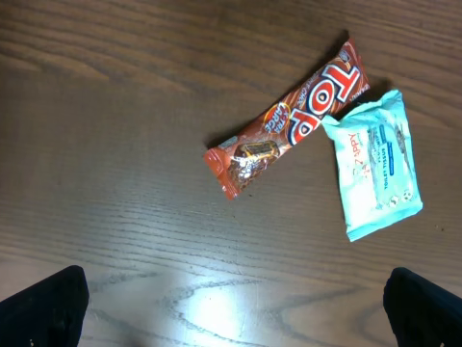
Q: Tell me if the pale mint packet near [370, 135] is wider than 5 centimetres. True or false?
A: True.
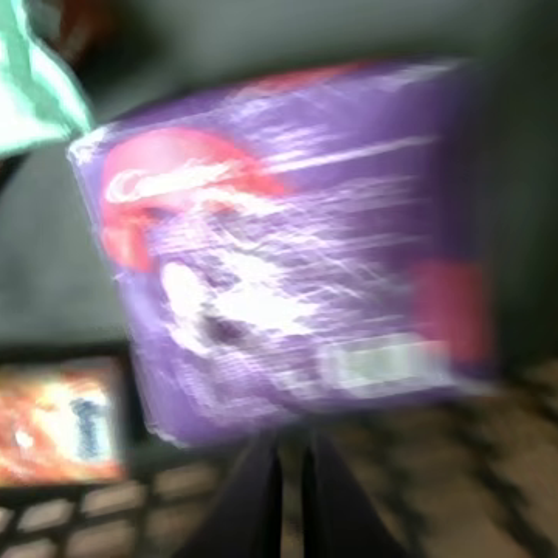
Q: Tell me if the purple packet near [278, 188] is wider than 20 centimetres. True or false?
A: False.
